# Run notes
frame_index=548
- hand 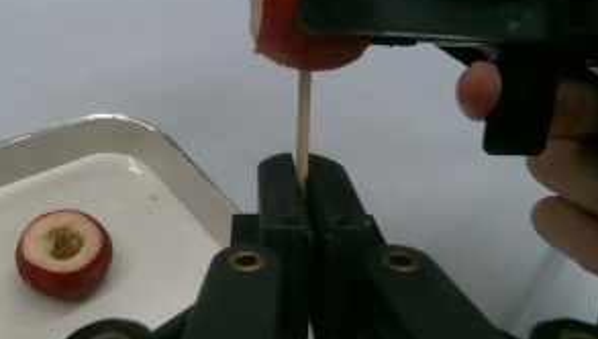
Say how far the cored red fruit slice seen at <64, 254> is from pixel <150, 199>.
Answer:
Around 5.1 cm
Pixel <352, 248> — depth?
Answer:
Around 7.4 cm
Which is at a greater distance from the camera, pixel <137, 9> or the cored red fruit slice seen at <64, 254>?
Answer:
Pixel <137, 9>
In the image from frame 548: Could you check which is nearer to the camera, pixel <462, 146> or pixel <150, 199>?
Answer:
Pixel <150, 199>
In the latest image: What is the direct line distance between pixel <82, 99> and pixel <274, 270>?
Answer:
Around 20.0 cm
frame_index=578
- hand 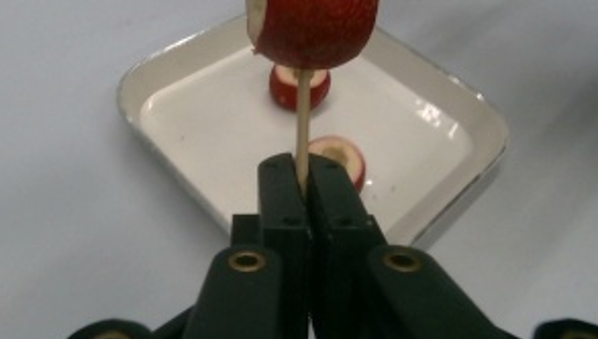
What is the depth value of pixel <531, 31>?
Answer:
Around 31.7 cm
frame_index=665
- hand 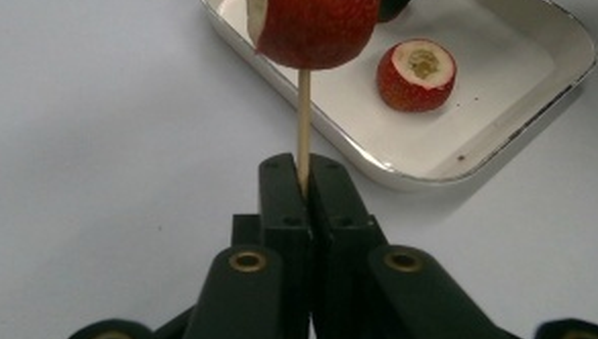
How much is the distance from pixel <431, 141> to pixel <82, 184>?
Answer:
Around 13.9 cm
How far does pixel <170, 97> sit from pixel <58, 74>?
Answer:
Around 4.9 cm
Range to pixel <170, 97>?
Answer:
Around 18.1 cm
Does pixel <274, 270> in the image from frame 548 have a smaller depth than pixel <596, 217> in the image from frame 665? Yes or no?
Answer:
Yes
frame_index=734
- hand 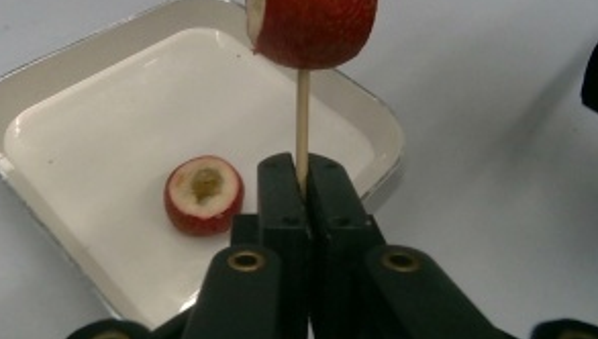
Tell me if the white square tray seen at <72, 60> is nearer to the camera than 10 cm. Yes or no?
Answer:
No
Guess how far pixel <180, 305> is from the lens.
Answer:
Around 15.8 cm
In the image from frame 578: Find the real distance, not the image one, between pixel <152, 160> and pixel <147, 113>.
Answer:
Around 2.8 cm
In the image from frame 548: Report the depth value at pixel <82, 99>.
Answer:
Around 22.3 cm
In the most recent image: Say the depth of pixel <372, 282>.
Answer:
Around 6.7 cm
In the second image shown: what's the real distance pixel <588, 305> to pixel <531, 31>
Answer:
Around 19.7 cm
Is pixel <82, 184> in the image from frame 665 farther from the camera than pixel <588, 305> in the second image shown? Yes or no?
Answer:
No
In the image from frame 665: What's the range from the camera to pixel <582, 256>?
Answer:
Around 17.6 cm
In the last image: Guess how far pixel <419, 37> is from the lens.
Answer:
Around 28.7 cm
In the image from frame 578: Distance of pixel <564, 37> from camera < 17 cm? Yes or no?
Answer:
No
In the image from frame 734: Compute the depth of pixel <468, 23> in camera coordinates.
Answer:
Around 30.6 cm
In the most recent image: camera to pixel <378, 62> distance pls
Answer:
Around 26.5 cm
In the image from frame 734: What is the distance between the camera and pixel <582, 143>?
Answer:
Around 25.4 cm
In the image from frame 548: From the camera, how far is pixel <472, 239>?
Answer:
Around 25.9 cm
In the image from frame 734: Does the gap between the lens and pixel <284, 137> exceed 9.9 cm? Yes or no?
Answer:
Yes
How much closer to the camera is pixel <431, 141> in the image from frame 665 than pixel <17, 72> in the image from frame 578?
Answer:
2.9 cm
